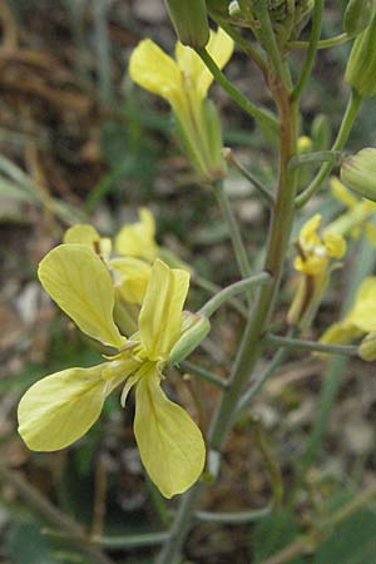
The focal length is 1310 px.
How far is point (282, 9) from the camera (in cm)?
13.3
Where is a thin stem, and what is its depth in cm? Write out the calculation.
Pixel: (336, 147)
Edges: (300, 207), (360, 97)
Apparent span = sqrt((360 - 300)^2 + (207 - 97)^2) = 125 px
Real span: about 1.3 cm
Depth = focal length * real span / apparent span = 1310 * 1.3 / 125 = 13.6 cm
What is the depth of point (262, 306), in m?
0.15
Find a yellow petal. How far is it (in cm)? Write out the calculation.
Pixel: (167, 439)
Edges: (144, 375), (184, 490)
Apparent span = sqrt((184 - 144)^2 + (490 - 375)^2) = 122 px
Real span: about 1.2 cm
Depth = focal length * real span / apparent span = 1310 * 1.2 / 122 = 12.9 cm
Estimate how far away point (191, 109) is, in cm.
15.6
